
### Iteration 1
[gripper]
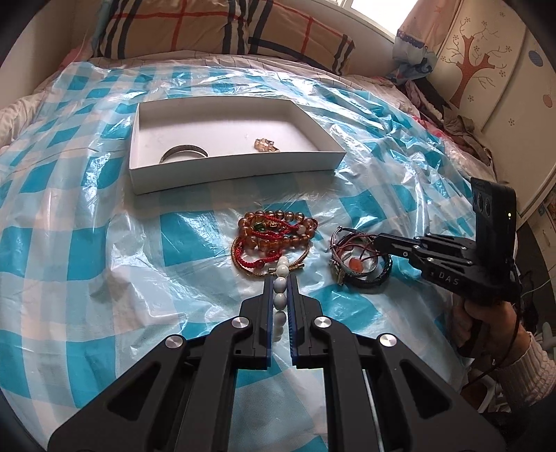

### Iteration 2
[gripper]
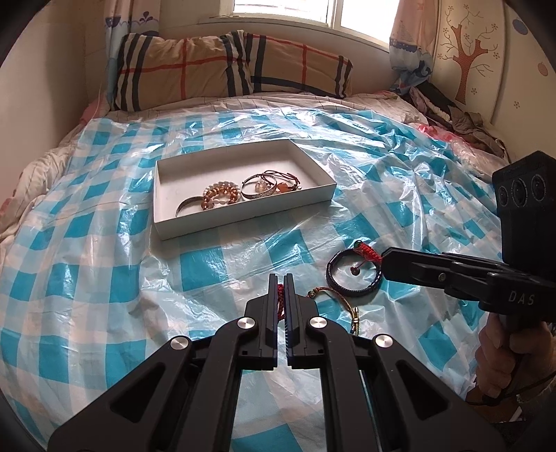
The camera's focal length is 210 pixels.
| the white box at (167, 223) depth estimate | 25.5 cm |
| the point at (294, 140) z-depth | 51.0 cm |
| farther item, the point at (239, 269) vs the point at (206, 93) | the point at (206, 93) |
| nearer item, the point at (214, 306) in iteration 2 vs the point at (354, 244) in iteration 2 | the point at (214, 306) in iteration 2 |
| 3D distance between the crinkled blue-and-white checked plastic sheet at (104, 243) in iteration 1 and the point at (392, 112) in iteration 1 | 87.0 cm |
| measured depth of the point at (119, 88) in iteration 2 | 58.7 cm |
